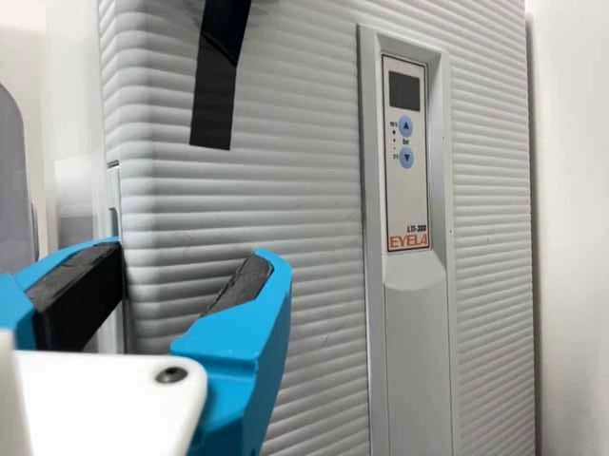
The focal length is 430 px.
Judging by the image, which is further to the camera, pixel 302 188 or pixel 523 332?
pixel 523 332

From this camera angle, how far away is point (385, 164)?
14.2 centimetres

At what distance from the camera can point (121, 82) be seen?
0.104 m

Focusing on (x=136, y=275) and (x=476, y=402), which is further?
(x=476, y=402)

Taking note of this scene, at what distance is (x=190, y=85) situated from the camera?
0.357 feet

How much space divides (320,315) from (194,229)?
1.84 inches

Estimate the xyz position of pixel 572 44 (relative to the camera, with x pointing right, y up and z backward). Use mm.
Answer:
(108, 74, -172)

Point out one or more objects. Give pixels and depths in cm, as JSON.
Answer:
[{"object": "door", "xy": [314, 332], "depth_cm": 13.0}, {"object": "control panel", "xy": [406, 153], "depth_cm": 14.6}]

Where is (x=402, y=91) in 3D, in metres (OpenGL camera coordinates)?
(0.033, 0.045, -0.144)

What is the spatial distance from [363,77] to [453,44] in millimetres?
44

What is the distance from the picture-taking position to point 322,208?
0.130 m

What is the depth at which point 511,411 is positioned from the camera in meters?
0.177

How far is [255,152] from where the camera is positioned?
0.389ft

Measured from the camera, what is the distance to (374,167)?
138 millimetres

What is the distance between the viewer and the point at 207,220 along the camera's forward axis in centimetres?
11.3

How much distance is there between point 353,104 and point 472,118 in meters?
0.054

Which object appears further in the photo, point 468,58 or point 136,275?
point 468,58
